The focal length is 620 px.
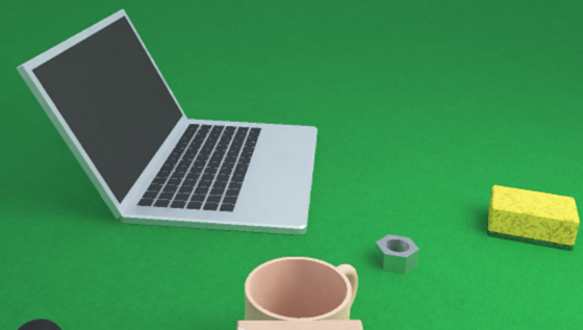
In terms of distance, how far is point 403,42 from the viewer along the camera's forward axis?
5.100 feet

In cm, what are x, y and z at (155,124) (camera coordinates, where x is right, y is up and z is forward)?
(-18.8, 5.6, 86.0)

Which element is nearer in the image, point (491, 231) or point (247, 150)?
point (491, 231)

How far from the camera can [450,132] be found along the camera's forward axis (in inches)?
38.93

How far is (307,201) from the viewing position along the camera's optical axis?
2.415 feet

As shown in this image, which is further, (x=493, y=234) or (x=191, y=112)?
(x=191, y=112)

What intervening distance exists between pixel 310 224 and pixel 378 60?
0.753 metres

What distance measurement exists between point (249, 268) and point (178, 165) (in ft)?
0.784

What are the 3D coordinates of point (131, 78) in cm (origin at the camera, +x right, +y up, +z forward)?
(-21.8, 11.8, 84.5)

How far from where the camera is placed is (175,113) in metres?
0.937

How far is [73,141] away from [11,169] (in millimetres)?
208

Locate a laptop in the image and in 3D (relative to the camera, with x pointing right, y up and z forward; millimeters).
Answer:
[166,146], at (-175, 26, 865)

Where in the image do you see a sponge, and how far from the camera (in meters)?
(532,218), 0.673 meters

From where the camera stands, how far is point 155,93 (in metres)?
0.899

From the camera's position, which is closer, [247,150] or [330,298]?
[330,298]

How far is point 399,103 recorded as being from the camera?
111.3 cm

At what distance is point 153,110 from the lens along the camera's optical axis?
34.25 inches

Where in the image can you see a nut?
(400, 256)

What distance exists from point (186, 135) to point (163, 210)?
22.3 centimetres

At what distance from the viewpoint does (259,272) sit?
492 millimetres
